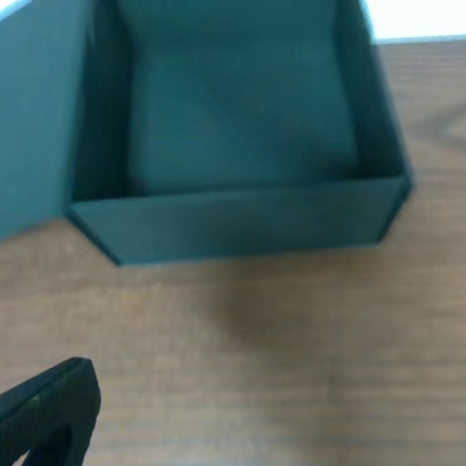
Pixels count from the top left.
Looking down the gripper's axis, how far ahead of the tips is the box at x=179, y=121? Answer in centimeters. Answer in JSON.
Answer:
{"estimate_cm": 26.8}
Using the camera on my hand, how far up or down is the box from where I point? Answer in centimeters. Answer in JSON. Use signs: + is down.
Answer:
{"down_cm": -0.5}
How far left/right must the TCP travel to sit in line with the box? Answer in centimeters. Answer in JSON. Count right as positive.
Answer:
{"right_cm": -8.6}
